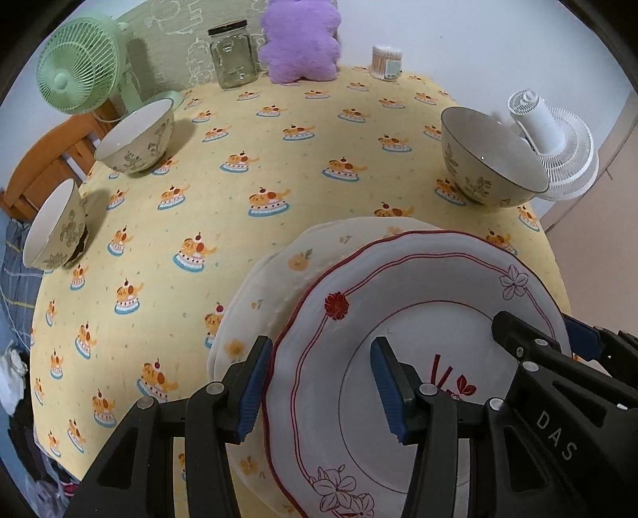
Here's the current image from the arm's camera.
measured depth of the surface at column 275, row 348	103 mm
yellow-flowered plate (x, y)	column 274, row 275
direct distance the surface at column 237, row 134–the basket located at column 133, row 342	no basket in view
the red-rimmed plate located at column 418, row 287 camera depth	125 mm
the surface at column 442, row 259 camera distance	121 mm
